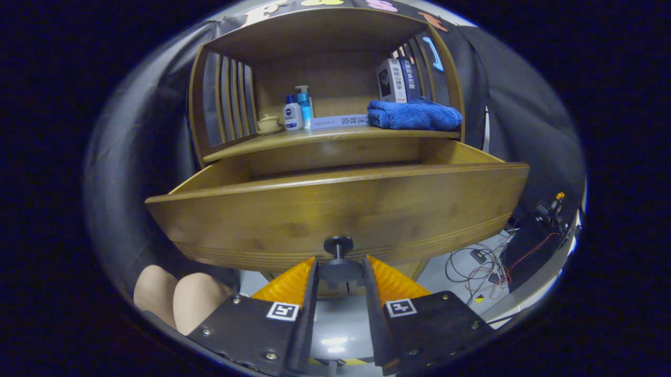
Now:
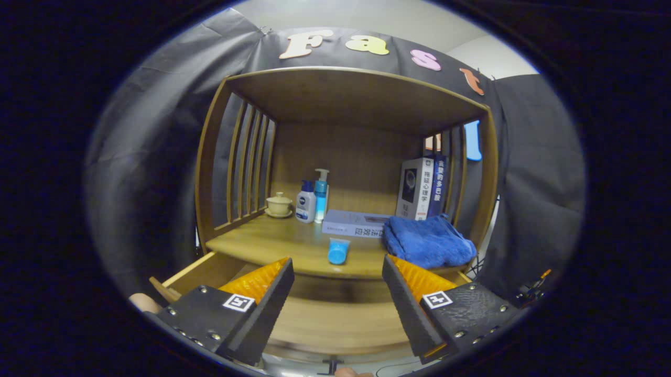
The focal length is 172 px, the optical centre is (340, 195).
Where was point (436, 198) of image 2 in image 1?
[411, 86]
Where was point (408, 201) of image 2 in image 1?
[387, 95]
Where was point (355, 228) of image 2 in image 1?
[341, 118]
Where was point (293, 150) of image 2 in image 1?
[271, 81]
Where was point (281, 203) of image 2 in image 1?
[269, 119]
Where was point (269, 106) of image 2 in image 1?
[242, 54]
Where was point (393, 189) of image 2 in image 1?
[374, 93]
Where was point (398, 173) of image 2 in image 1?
[374, 80]
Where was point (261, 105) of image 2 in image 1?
[235, 54]
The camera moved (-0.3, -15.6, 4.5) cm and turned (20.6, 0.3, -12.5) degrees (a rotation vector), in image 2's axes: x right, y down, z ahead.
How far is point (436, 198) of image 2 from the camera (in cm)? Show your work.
In image 1: (411, 86)
Lens distortion: too large to triangulate
Depth by eye ≈ 40.2 cm
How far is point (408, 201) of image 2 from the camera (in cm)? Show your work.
In image 1: (387, 95)
Lens distortion: too large to triangulate
Depth by eye ≈ 48.7 cm
